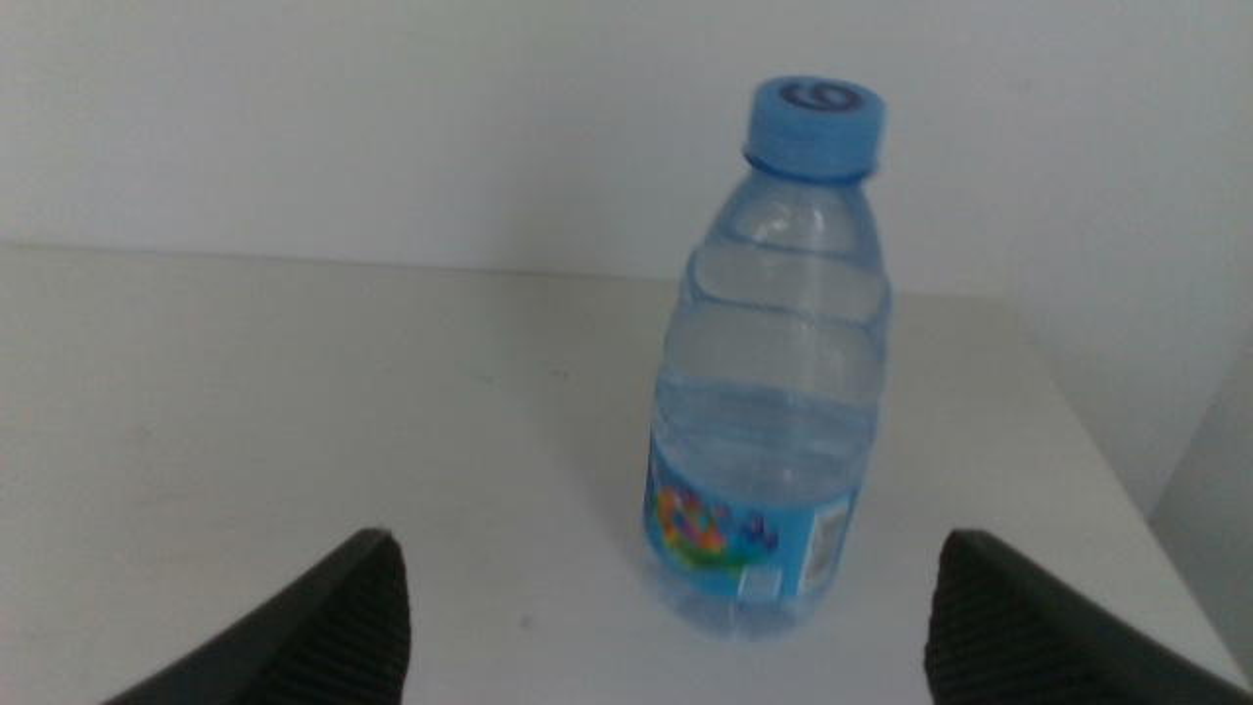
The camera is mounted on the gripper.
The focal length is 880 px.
Give your best guess for how wide the blue cap at (815,126) is. Answer in inches. No need to be exact. Reply in plain English. The true width of the blue cap at (815,126) is 1 inch.
How far away from the viewer does the blue cap at (815,126) sit in inches? No need to be exact. Reply in plain English. The photo places the blue cap at (815,126) at a depth of 8 inches.
